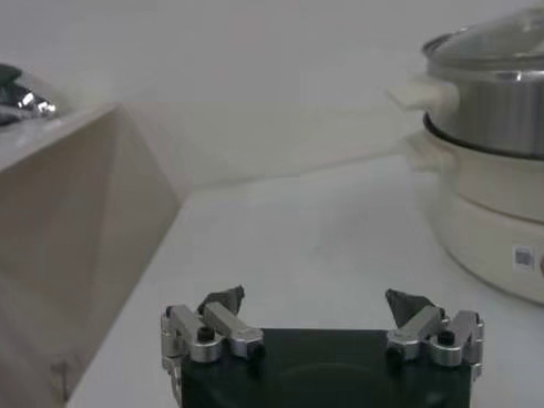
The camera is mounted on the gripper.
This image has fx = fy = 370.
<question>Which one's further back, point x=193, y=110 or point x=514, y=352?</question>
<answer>Point x=193, y=110</answer>
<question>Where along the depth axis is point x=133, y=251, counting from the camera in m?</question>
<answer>0.837 m</answer>
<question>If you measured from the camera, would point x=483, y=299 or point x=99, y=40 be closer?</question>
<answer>Point x=483, y=299</answer>
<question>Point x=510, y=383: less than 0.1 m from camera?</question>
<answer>No</answer>
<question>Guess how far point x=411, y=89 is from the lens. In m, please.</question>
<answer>0.316 m</answer>
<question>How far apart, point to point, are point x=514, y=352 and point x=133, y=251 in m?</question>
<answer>0.752 m</answer>
